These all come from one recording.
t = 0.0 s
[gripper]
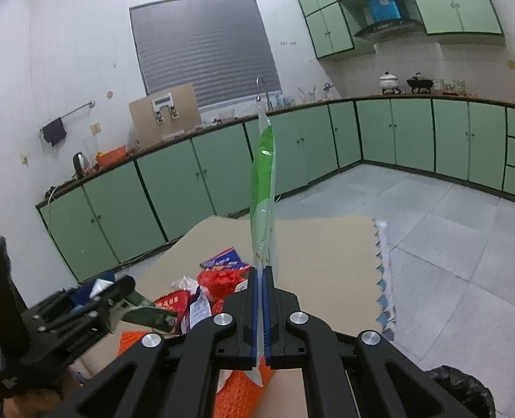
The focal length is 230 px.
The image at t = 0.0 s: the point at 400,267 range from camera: 3.2 ft
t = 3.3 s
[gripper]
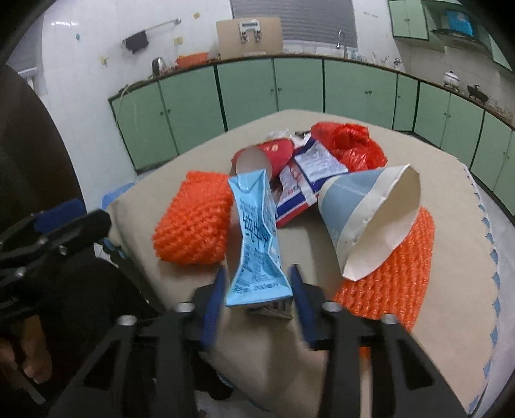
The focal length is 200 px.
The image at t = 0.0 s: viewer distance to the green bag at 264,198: 0.4 ft
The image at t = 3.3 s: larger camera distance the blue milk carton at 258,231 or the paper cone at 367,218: the blue milk carton
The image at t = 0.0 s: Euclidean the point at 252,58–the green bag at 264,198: 8.5 ft
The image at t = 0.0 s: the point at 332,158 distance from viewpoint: 7.4 ft
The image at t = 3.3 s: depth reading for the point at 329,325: 0.2 ft
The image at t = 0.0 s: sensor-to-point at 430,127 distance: 5.0 ft
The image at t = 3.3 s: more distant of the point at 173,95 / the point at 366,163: the point at 173,95
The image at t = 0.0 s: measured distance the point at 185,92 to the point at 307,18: 6.6 ft
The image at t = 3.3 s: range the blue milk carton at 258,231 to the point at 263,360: 0.3 ft
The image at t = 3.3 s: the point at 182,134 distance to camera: 4.7 ft
